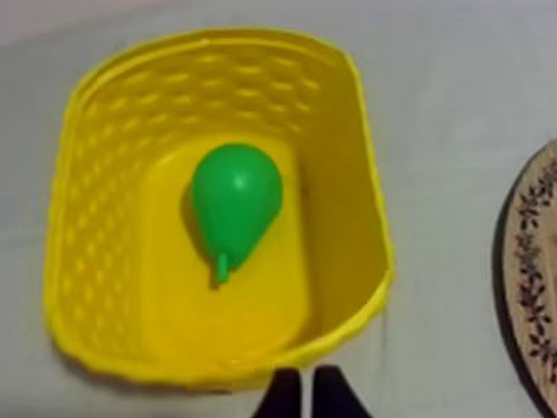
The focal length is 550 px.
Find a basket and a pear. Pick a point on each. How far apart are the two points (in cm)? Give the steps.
Basket: pixel (94, 211), depth ≈ 34.8 cm
Pear: pixel (234, 197), depth ≈ 35.6 cm
Gap across the image ≈ 9.5 cm
Depth gap = 35.6 - 34.8 = 0.8 cm
Total distance = √(gap across the image² + depth gap²) = √(9.5² + 0.8²) = 9.5 cm
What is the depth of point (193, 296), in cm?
39.4
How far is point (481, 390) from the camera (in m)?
0.371
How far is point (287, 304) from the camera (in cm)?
39.1
